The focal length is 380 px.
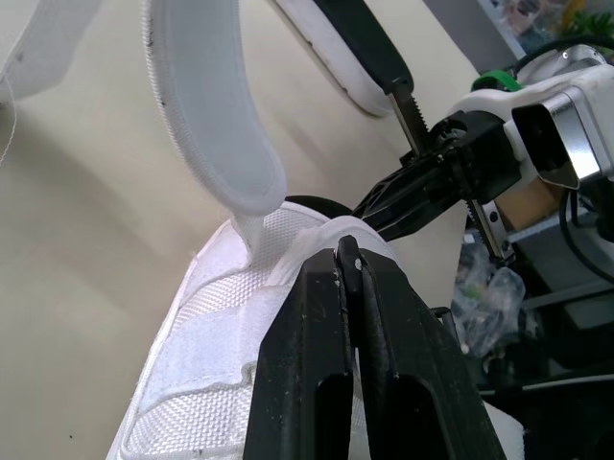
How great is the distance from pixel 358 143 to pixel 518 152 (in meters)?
0.12

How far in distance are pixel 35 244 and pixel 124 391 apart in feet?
0.19

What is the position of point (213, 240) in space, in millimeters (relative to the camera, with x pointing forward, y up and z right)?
(166, -4, -41)

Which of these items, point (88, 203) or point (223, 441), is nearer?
point (223, 441)

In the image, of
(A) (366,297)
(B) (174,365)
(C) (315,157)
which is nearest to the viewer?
(A) (366,297)

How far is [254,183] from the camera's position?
10.3 cm

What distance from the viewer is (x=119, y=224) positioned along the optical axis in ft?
0.48

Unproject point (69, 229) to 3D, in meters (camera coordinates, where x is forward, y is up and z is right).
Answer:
(0.136, 0.000, -0.087)

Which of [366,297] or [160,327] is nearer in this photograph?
[366,297]

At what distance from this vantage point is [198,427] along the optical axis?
0.292 feet

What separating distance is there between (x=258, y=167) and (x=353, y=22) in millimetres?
243

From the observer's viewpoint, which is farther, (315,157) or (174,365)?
(315,157)

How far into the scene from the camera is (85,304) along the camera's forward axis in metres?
0.13

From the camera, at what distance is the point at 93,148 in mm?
153

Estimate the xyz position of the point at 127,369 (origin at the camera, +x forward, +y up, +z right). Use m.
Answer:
(0.131, -0.049, -0.063)

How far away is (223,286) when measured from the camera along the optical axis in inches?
4.93

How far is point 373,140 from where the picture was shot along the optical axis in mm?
299

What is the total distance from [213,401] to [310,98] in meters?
0.22

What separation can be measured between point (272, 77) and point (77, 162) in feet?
0.47

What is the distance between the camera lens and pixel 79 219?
139 millimetres

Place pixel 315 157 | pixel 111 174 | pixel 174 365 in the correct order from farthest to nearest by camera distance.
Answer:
pixel 315 157, pixel 111 174, pixel 174 365

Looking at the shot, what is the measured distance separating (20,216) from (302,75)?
0.665 ft

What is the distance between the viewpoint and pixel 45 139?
14.2 centimetres
